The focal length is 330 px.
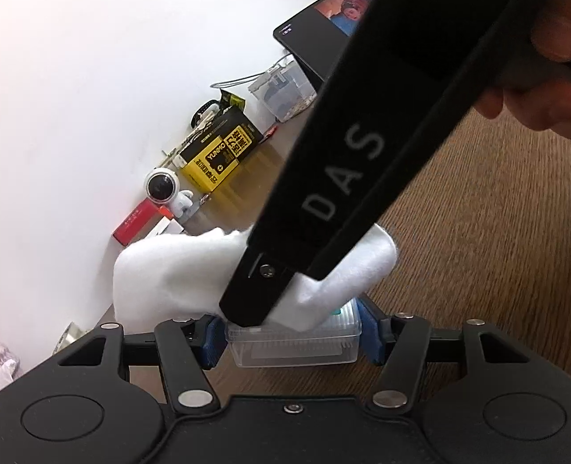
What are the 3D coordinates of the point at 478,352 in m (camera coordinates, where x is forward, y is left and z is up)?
(0.071, -0.049, -0.031)

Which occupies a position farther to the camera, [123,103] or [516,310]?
[123,103]

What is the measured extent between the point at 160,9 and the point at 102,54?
0.200m

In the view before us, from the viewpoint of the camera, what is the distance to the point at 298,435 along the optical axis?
51mm

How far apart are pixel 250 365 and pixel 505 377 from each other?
0.103m

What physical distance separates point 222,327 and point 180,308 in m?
0.018

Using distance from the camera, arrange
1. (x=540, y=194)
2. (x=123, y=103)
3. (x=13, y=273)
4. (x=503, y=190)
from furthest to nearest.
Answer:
(x=123, y=103)
(x=13, y=273)
(x=503, y=190)
(x=540, y=194)

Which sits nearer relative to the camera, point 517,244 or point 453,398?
point 453,398

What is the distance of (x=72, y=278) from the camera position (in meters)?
0.582

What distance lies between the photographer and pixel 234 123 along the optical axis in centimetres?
70.5

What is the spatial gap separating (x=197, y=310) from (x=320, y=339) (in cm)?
4.9

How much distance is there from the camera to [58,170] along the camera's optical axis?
1.866 ft

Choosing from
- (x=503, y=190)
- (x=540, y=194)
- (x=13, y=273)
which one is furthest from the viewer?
(x=13, y=273)

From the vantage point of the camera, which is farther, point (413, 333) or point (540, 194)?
point (540, 194)

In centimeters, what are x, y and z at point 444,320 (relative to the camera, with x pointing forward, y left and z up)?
(12.2, -6.5, -3.7)

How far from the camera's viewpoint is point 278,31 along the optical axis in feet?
1.604

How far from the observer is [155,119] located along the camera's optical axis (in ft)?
2.238

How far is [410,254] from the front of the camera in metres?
0.165

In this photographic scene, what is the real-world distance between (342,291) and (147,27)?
83.3 cm

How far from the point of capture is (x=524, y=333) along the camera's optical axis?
91mm

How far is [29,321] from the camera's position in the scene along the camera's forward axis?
519mm

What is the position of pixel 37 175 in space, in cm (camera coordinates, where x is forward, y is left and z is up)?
(54.3, 51.7, 11.3)

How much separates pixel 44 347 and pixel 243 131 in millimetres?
647
